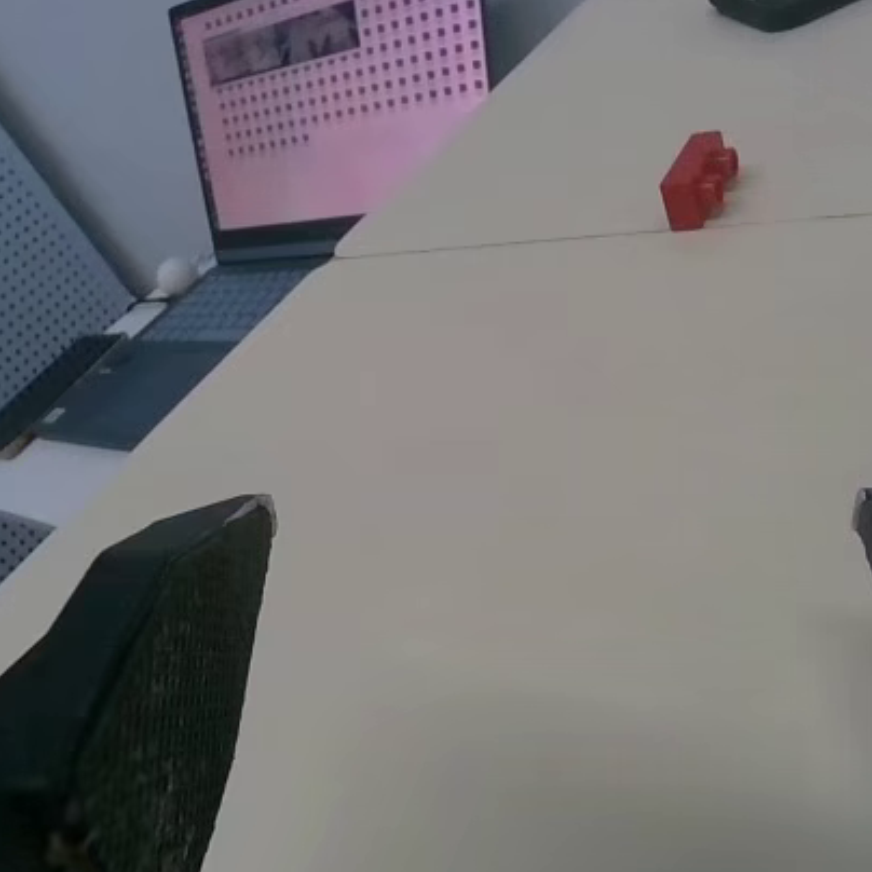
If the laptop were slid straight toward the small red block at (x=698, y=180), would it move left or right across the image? right
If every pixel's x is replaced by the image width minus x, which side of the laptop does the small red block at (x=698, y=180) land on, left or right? left
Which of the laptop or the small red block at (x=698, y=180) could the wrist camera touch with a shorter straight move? the small red block
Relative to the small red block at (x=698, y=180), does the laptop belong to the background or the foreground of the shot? the background
